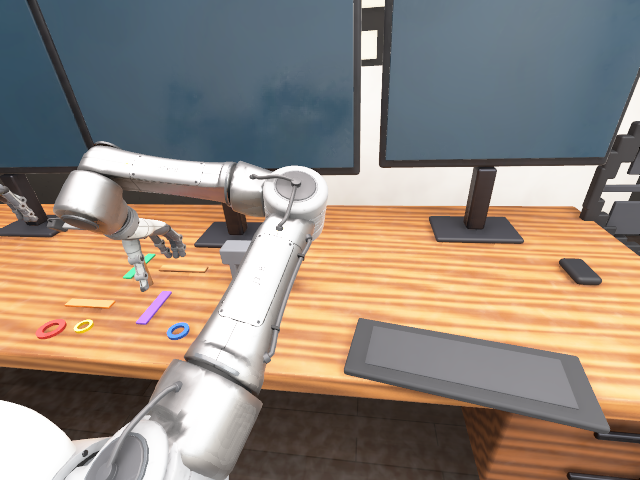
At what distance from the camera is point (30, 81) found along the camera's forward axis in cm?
104.8

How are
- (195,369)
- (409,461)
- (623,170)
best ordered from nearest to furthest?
(195,369)
(409,461)
(623,170)

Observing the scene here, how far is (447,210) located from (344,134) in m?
0.609

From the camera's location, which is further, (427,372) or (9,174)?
(9,174)

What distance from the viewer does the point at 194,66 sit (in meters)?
0.915

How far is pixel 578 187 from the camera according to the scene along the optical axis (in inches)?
89.87

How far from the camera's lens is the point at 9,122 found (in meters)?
1.131

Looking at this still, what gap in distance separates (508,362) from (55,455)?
2.367 feet

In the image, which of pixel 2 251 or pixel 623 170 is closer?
pixel 2 251

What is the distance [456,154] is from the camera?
1.011 m

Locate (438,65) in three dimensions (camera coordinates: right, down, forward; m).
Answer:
(0.328, -0.484, 0.898)

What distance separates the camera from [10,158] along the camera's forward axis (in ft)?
3.952

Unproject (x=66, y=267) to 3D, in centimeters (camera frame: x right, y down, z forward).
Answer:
(-86.1, 9.3, 110.1)

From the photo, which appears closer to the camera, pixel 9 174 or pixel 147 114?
pixel 147 114

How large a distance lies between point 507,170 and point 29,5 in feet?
8.397

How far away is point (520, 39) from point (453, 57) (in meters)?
0.165

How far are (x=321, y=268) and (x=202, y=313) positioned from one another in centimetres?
36.8

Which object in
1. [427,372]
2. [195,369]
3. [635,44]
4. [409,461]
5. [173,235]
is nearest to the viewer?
[195,369]

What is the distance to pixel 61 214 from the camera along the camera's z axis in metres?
0.489

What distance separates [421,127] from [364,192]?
4.996 ft

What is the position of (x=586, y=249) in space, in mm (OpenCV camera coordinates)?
(845, 30, 1028)

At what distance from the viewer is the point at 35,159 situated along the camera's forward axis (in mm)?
1193

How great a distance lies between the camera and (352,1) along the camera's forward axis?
795mm
